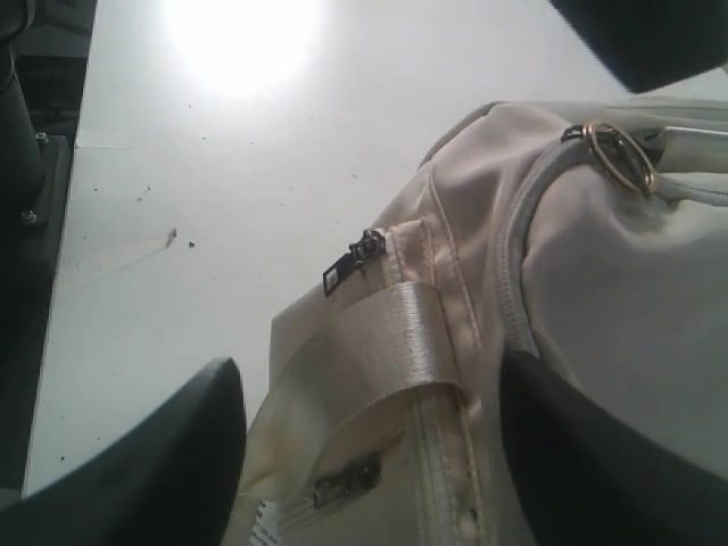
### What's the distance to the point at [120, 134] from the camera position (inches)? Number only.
17.9

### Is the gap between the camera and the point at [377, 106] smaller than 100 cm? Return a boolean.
True

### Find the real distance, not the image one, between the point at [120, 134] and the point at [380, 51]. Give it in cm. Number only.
29.3

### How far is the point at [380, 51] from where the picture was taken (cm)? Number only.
61.2

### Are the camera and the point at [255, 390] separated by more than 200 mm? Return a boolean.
True

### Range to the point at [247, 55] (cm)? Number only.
55.7

